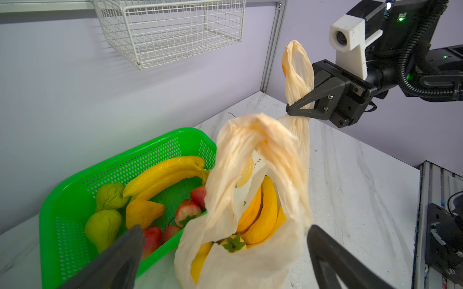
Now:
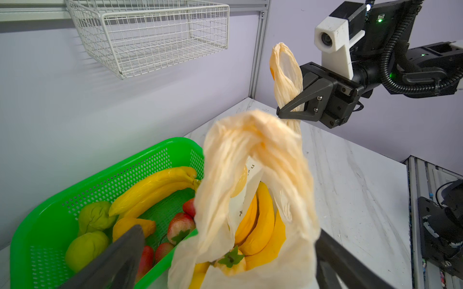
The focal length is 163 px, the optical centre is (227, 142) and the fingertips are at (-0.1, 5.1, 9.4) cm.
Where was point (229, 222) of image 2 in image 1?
[234, 210]
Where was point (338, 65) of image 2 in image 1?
[352, 64]
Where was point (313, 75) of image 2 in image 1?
[326, 74]
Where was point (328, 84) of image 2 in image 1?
[340, 83]
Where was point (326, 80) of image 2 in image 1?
[338, 79]
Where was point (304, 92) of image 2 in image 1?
[315, 90]
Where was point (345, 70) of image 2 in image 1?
[359, 70]
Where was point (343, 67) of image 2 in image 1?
[356, 67]
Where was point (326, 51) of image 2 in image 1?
[340, 50]
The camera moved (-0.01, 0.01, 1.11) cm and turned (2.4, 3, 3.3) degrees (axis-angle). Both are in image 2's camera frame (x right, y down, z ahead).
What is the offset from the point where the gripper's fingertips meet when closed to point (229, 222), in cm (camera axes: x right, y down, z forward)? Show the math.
Match in image 1: (234, 210)
Lens distortion: small
Corrected for the turn = (234, 210) rotated by (-2.4, -3, -3.3) degrees = (230, 218)
Parallax in y = 218 - 222 = -4 px, too small to triangulate
Depth by eye ≈ 15.5 cm
Right of the camera ≈ 0.2 cm
Down from the camera ≈ 7.2 cm
Offset = (right, down, depth) - fingertips = (0.2, 7.2, 15.5) - (-0.1, 5.1, 9.4) = (0.3, 2.1, 6.1) cm
Would the fingertips close on that exact spot? no
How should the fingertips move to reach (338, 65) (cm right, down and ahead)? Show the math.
Match in image 1: (352, 64)
Lens distortion: small
Corrected for the turn = (352, 64) rotated by (-2.4, -3, -3.3) degrees = (333, 68)
Parallax in x = 333 - 338 = -5 px, too small to triangulate
Depth by eye ≈ 23.6 cm
Right of the camera ≈ 16.1 cm
Down from the camera ≈ -10.5 cm
Offset = (right, down, depth) - fingertips = (16.1, -10.5, 23.6) - (-0.1, 5.1, 9.4) = (16.2, -15.6, 14.2) cm
Would the fingertips close on that exact spot? no
